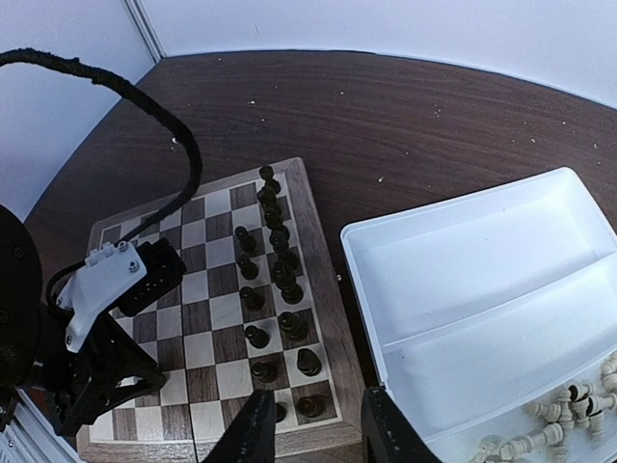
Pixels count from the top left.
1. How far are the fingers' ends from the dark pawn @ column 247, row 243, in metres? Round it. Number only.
0.22
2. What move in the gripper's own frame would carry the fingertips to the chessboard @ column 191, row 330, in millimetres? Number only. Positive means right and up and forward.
-110, -103, 146
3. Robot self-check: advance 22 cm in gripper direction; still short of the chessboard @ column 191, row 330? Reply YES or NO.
NO
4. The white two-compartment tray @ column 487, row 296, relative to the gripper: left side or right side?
right
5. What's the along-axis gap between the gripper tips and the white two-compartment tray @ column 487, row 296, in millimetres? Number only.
154
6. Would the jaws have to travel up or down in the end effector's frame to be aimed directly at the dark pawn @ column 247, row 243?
down
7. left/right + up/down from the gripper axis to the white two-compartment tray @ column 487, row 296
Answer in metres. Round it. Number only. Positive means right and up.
0.16, -0.07
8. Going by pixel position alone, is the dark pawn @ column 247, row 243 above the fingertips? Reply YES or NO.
YES
